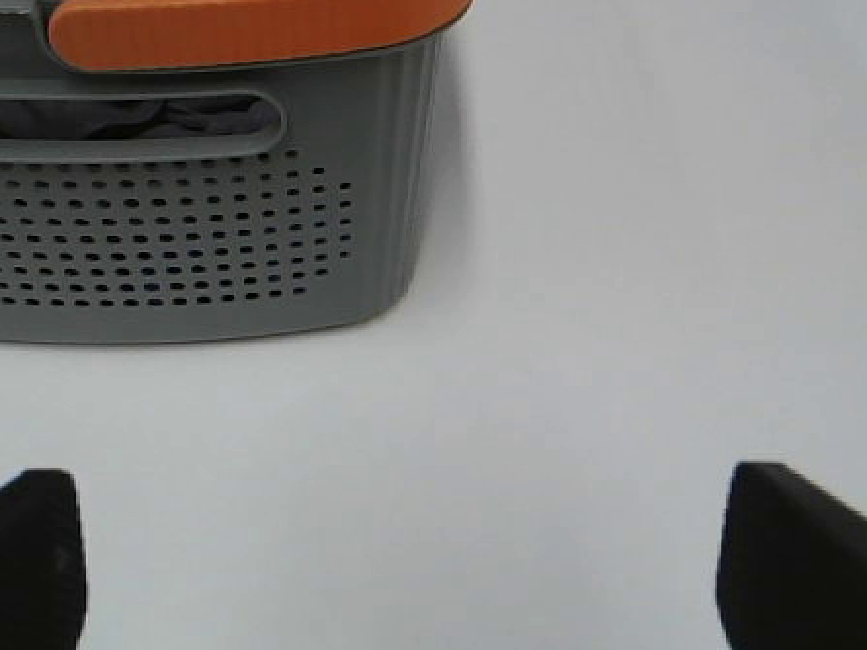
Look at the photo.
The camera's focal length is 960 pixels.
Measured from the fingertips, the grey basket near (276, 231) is 10.5 inches away.
